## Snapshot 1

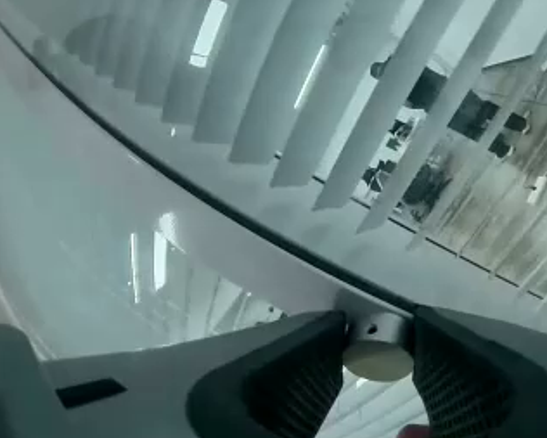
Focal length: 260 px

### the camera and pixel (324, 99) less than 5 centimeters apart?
No

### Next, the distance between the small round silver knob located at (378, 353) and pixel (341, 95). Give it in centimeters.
10.3

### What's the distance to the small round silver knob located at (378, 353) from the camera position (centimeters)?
9.8

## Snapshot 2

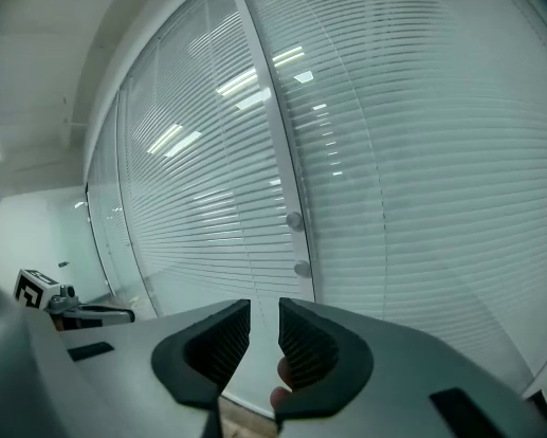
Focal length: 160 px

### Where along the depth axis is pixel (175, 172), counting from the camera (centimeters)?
47.7

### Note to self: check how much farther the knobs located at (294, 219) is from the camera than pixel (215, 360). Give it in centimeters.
26.6

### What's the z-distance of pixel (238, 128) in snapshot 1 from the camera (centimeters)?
10.8

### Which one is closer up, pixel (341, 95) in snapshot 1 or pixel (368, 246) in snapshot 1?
pixel (341, 95) in snapshot 1

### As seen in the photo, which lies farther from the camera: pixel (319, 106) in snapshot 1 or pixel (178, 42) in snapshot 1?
pixel (178, 42) in snapshot 1

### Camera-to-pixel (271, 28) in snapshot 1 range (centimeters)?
9.5

